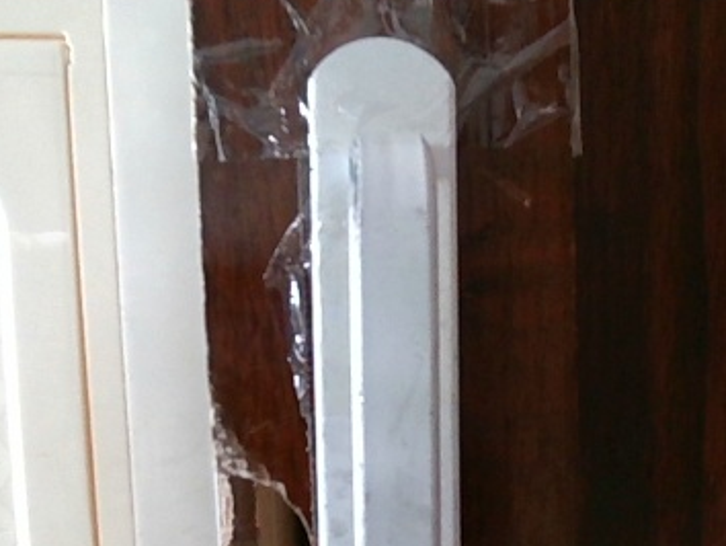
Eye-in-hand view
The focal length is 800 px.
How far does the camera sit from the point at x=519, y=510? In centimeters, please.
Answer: 17.9 centimeters
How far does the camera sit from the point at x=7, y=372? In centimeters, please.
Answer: 26.0 centimeters
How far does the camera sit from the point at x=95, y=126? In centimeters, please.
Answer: 26.1 centimeters
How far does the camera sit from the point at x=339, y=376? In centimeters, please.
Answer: 16.0 centimeters
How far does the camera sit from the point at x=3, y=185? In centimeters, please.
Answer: 26.1 centimeters
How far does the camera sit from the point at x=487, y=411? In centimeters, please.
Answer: 17.8 centimeters
